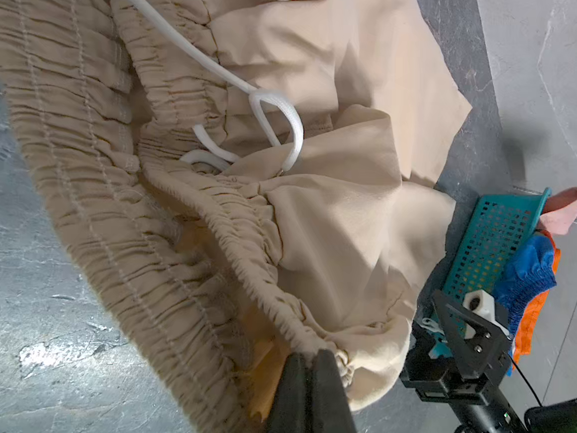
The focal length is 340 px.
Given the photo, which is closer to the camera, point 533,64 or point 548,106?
point 533,64

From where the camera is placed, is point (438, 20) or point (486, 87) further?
point (486, 87)

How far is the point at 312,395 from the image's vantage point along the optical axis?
0.082 metres

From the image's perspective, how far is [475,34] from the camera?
424mm

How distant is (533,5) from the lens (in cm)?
39.4

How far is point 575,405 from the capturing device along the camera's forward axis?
331mm

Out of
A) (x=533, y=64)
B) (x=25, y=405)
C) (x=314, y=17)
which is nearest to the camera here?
(x=314, y=17)

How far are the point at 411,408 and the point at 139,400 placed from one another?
606 mm

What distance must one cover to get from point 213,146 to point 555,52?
20.79 inches

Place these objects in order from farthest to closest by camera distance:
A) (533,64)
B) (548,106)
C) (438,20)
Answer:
(548,106) → (533,64) → (438,20)

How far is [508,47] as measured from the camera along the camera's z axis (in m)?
0.467

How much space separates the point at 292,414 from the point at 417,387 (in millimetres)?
385

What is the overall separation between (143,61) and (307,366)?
0.143 m

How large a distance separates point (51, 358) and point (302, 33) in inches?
8.62

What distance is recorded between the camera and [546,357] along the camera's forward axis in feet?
2.380

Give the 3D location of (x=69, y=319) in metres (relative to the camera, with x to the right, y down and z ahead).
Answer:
(-0.122, 0.053, 0.203)

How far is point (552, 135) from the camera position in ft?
1.927

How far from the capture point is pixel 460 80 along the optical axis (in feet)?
1.424

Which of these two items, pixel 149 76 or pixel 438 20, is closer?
pixel 149 76

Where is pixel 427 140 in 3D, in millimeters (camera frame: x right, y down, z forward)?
(160, -82, 368)

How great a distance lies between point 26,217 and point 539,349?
36.58 inches

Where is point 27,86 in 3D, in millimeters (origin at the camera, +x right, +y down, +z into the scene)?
(-100, -47, 133)

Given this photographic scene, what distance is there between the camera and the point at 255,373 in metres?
0.120
